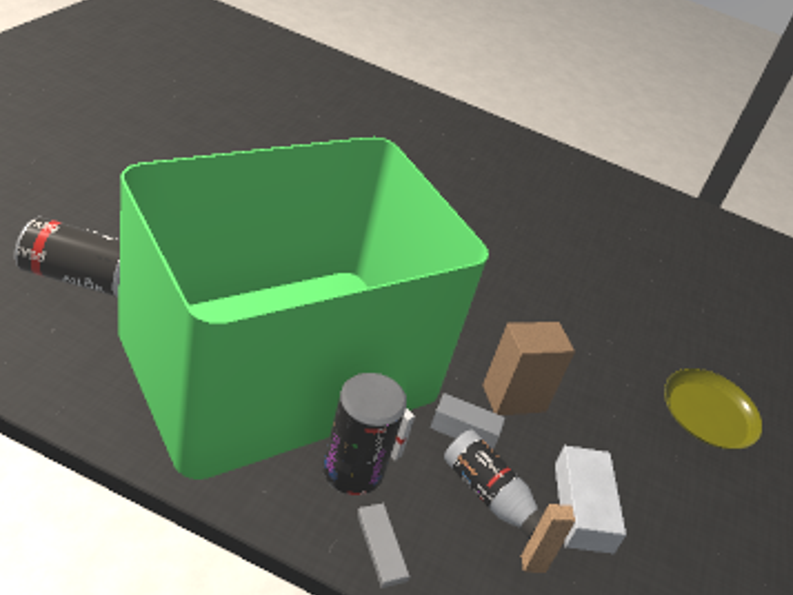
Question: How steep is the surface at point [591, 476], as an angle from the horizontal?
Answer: 0°

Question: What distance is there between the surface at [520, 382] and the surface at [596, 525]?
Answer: 18.0 cm

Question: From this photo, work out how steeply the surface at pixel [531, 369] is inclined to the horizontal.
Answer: 90°

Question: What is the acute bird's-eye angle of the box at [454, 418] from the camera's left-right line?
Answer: 19°

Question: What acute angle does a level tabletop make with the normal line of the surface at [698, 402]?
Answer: 90°

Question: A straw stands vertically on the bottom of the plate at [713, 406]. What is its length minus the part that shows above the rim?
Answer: 1.4 cm

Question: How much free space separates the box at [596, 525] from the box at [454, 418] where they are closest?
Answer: 7.3 cm

